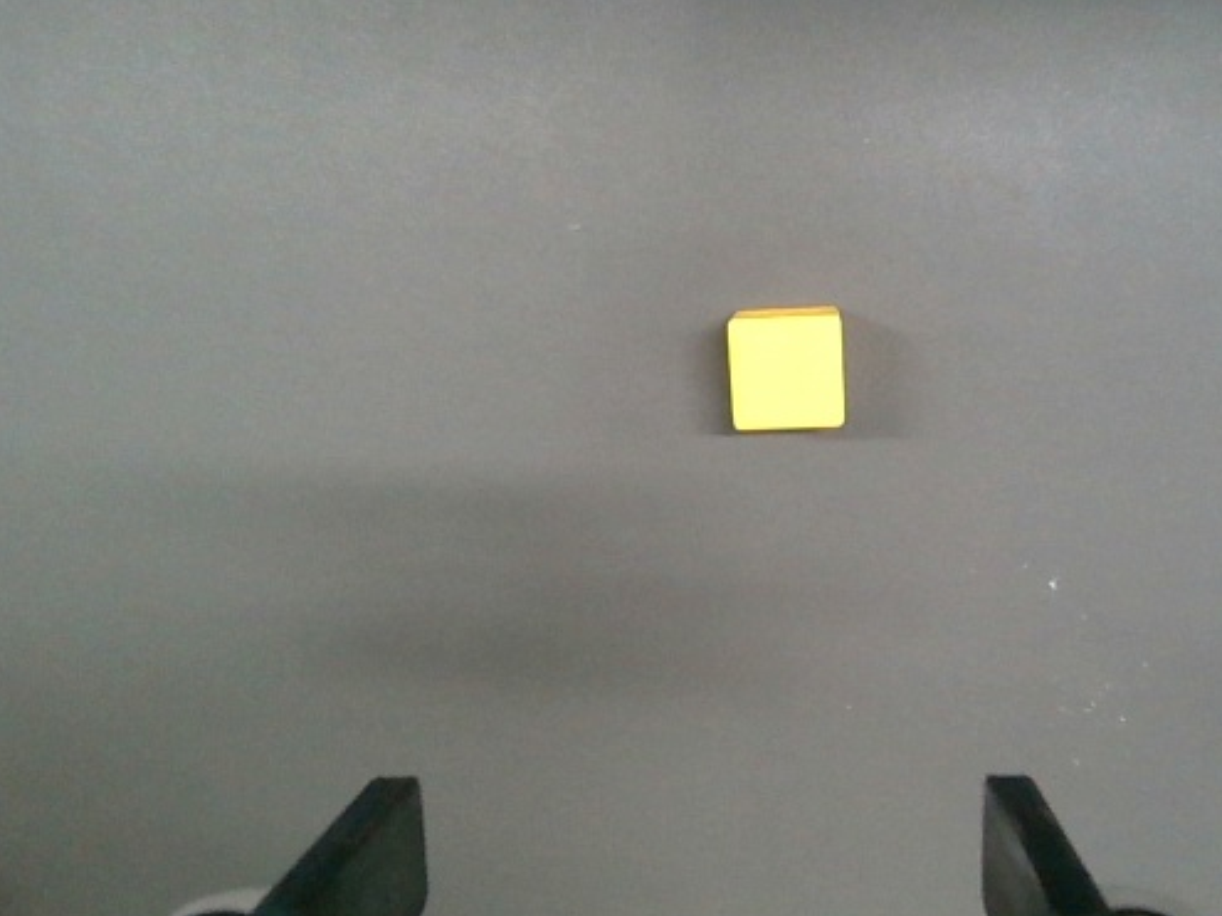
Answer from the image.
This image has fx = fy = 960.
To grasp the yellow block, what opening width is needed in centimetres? 4.9
